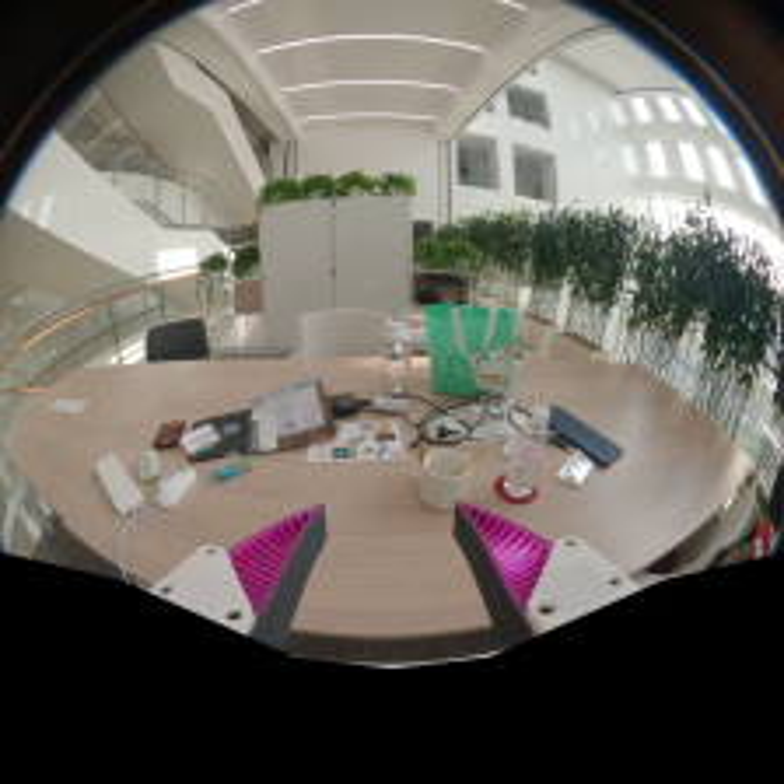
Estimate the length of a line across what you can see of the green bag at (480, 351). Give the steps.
Actual size: about 24.1 cm
Edges: (428, 351), (512, 351)
Size in the image = 512 - 428 = 84 px
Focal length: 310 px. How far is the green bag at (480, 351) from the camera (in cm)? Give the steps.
Depth = focal length * actual size / size in the image = 310 * 24.1 / 84 = 88.9 cm
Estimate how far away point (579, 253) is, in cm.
253.3
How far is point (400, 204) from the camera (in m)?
2.609
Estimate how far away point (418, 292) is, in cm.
333.0
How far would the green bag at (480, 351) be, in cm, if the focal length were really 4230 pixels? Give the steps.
Depth = focal length * actual size / size in the image = 4230 * 24.1 / 84 = 1213.6 cm
